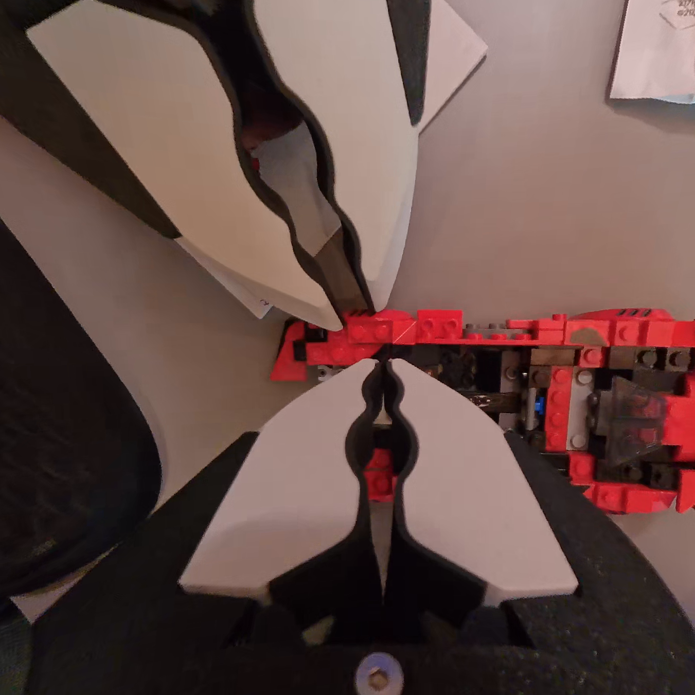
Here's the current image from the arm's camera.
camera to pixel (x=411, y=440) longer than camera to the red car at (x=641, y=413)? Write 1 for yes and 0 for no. 0
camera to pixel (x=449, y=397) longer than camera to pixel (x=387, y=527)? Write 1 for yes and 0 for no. 0
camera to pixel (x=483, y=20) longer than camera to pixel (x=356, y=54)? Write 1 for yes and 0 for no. 1
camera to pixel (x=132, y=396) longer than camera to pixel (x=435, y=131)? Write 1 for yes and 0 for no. 1
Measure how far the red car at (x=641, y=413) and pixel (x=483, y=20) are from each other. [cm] 14.4 centimetres
